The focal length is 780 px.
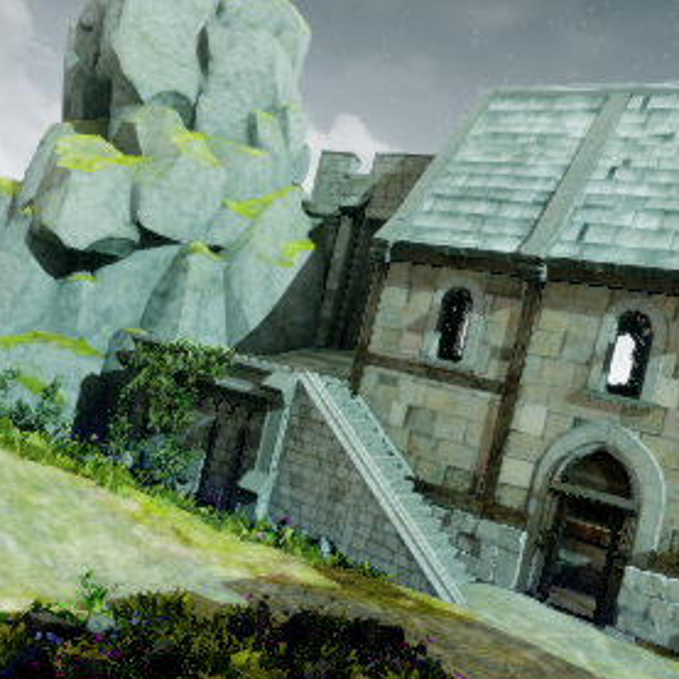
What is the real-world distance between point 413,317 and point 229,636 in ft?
38.0

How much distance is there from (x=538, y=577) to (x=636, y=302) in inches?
249

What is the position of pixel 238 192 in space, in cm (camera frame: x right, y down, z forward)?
(-354, -503, 2628)

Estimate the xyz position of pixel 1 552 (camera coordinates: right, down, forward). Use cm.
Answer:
(-512, 320, 1120)

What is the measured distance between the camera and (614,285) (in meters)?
18.3

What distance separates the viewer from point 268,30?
28946mm

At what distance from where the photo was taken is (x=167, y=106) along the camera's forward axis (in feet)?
89.5

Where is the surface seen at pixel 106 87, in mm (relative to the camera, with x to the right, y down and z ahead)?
(-8711, -9412, 27908)

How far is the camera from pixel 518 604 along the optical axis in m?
17.6

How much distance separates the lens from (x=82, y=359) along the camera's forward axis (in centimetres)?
2281

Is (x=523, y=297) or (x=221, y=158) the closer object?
(x=523, y=297)

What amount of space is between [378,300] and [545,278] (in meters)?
4.20

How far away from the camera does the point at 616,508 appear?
17.7 metres

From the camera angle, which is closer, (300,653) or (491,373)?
(300,653)

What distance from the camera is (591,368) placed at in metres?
18.4

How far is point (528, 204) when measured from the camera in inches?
815

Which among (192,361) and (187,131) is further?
(187,131)

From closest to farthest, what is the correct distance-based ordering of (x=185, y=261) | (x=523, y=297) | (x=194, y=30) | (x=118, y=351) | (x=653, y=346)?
(x=653, y=346) < (x=523, y=297) < (x=118, y=351) < (x=185, y=261) < (x=194, y=30)

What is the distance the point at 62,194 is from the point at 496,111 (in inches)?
515

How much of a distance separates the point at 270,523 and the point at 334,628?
22.0 feet

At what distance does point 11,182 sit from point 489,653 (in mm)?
25052

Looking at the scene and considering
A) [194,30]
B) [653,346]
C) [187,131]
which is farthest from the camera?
[194,30]

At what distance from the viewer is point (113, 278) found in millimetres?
23997
